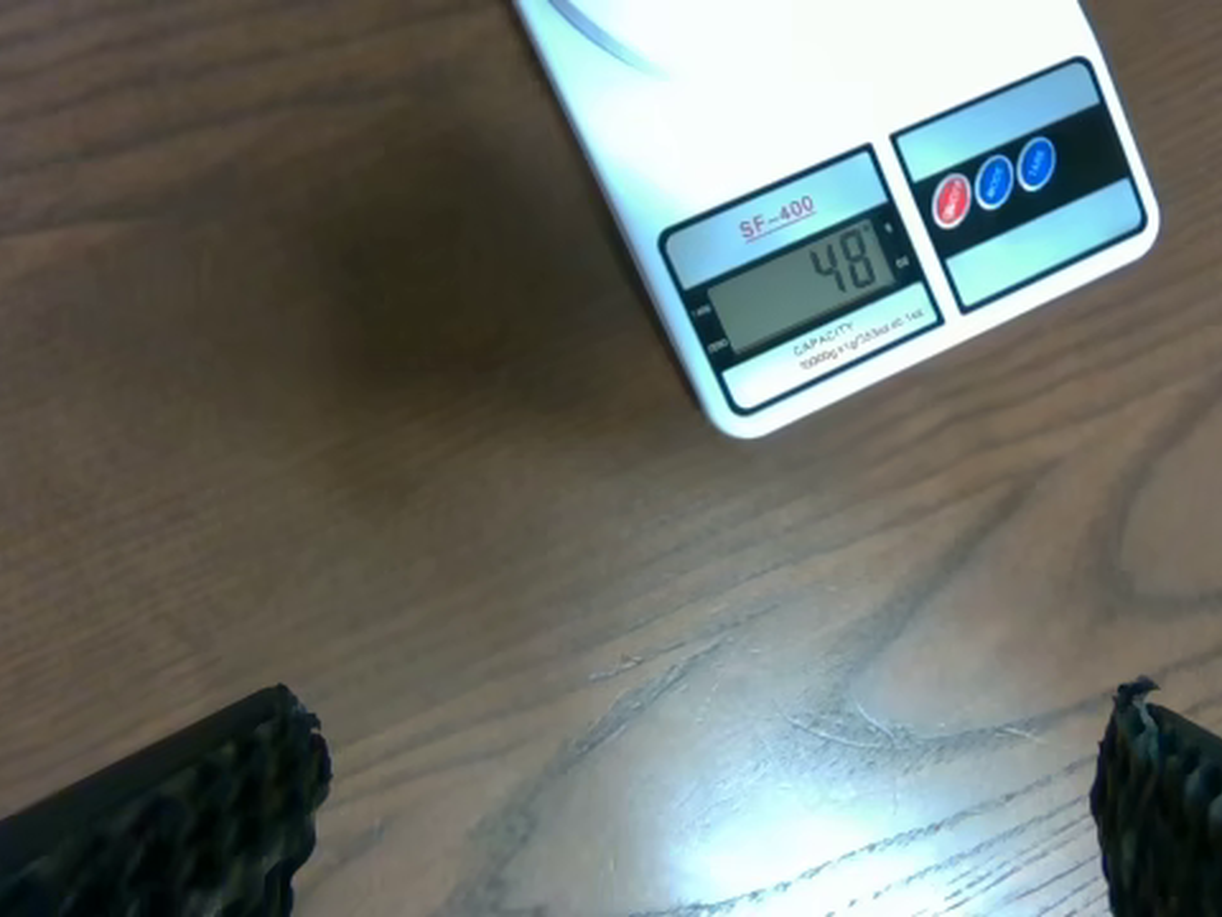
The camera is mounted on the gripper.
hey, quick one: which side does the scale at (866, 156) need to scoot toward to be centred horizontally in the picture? left
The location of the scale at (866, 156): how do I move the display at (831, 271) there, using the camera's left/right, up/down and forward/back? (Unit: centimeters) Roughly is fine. 1 right, 3 up, 0 forward
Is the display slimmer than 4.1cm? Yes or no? Yes
